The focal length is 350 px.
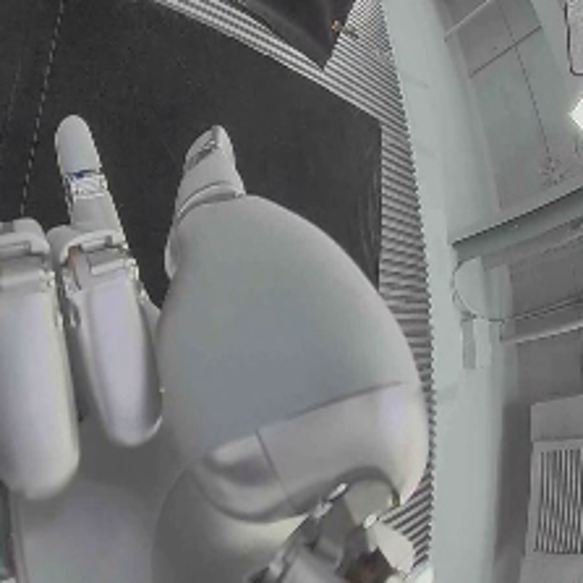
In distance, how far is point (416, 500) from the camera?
4.814ft

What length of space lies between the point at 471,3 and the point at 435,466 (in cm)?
245.1

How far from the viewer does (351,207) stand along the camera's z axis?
3.895ft

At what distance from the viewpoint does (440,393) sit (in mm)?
1647

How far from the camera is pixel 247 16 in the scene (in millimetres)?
995

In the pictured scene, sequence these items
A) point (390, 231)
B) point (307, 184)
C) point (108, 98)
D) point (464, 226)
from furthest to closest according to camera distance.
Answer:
1. point (464, 226)
2. point (390, 231)
3. point (307, 184)
4. point (108, 98)

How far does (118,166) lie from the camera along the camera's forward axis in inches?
26.36

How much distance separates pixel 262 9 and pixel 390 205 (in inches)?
31.05

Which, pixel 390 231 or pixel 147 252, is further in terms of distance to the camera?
pixel 390 231

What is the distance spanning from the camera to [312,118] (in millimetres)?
1080

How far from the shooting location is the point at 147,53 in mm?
699

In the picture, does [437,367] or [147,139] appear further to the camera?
[437,367]

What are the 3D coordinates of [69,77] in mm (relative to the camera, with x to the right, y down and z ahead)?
(-465, -357, 581)

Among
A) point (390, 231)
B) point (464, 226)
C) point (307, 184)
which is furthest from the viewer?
point (464, 226)

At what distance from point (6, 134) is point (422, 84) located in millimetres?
2007

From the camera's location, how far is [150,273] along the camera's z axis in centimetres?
71.8

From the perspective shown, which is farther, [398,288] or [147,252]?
[398,288]

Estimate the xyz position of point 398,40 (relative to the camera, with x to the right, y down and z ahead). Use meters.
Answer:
(0.654, -1.052, 1.736)

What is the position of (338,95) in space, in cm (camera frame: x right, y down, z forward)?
(18.7, -54.1, 117.8)

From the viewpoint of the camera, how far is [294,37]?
3.713 feet

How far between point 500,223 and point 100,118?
1.939 metres

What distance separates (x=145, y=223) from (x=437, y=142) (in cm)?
170.3

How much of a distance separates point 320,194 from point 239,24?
1.647ft
